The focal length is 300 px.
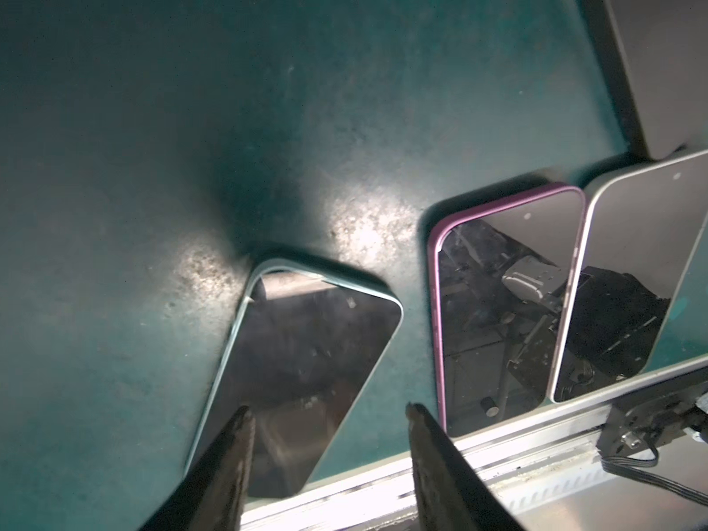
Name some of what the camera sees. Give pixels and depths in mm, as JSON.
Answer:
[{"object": "purple-edged phone", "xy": [502, 312], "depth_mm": 164}]

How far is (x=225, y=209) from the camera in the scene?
0.109 metres

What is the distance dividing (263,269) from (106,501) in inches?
6.39

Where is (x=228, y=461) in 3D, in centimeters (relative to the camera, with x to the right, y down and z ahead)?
(-3.0, 4.4, 7.1)

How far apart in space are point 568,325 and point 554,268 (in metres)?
0.043

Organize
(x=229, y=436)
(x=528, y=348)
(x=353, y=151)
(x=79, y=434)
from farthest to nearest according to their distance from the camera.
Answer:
(x=528, y=348) > (x=79, y=434) > (x=353, y=151) > (x=229, y=436)

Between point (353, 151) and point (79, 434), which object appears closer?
point (353, 151)

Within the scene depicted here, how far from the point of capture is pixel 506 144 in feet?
0.425

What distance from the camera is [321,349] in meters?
0.149

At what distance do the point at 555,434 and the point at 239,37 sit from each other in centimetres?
31.9

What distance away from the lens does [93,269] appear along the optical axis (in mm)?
105

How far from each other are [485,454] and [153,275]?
256 millimetres

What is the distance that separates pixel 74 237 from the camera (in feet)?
0.322

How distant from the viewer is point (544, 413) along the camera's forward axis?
23.8cm

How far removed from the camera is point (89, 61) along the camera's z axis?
7.9cm

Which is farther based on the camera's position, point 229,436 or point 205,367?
point 205,367

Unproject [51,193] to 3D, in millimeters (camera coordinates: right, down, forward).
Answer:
(-102, -23, 91)

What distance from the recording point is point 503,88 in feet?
0.388
